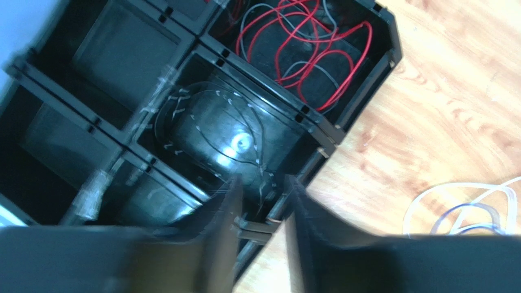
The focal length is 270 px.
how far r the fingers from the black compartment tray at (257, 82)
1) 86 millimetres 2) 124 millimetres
2
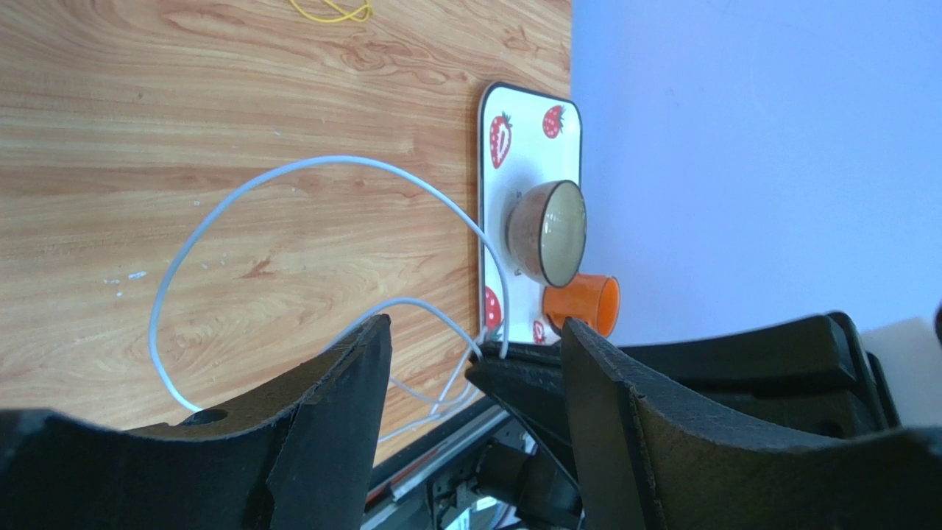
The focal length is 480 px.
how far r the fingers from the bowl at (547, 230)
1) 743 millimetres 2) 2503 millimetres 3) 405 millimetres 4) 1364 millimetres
3
